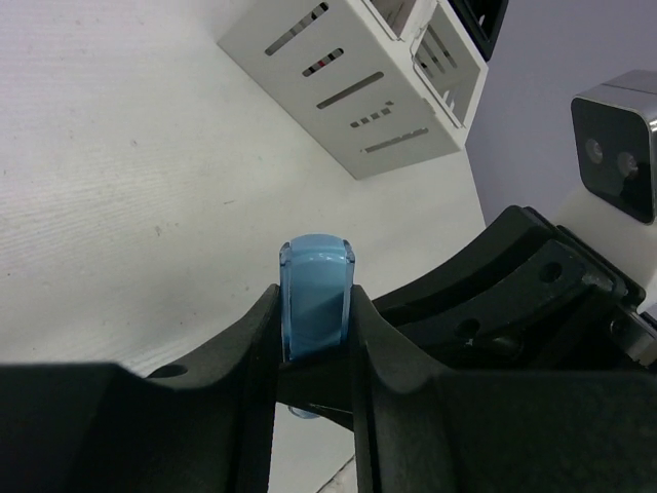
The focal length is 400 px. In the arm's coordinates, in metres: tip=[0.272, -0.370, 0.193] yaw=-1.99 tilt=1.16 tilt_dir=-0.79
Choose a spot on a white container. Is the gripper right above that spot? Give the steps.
White container: pixel (386, 92)
Spot straight below the gripper: (312, 315)
Offset right in the image ≈ 0.126 m
Offset up in the image ≈ 0.177 m
Image right, in the arm's axes = (cos(yaw), sin(yaw)) = (cos(-1.99), sin(-1.99)) = (-0.407, -0.913)
Image up, in the arm's axes = (-sin(yaw), cos(yaw)) = (0.913, -0.407)
Move = offset right × image right + offset up × image up = 0.126 × (-0.407, -0.913) + 0.177 × (0.913, -0.407) = (0.110, -0.187) m
New position = tip + move = (0.272, -0.370) + (0.110, -0.187) = (0.382, -0.557) m
Distance to move = √(0.110² + (-0.187)²) = 0.217 m
Lined up (within 0.02 m)? 0.217 ≥ 0.02, so no
